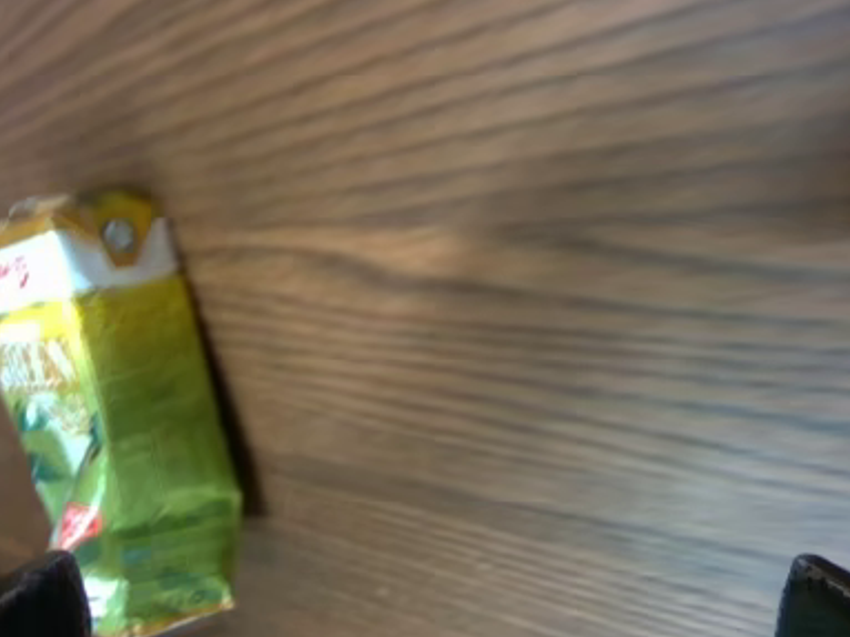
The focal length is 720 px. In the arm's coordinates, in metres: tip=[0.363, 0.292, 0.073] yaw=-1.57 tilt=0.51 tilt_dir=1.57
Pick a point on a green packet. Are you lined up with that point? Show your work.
Green packet: pixel (83, 291)
Going straight down, the gripper lands at: (611, 354)
Error right in the picture: about -0.131 m
Error up in the picture: about 0.001 m
Picture right, in the arm's axes = (cos(yaw), sin(yaw)) = (cos(-1.57), sin(-1.57)) = (0.001, -1.000)
Picture up, in the arm's axes = (-sin(yaw), cos(yaw)) = (1.000, 0.001)
Move = error right * picture right + error up * picture up = -0.131 * (0.001, -1.000) + 0.001 * (1.000, 0.001) = (0.001, 0.131) m
Target = tip + move = (0.363, 0.292) + (0.001, 0.131) = (0.364, 0.423) m
Length of the move = sqrt(0.001^2 + 0.131^2) = 0.131 m
Lined up (within 0.02 m)? 0.131 >= 0.02, so no
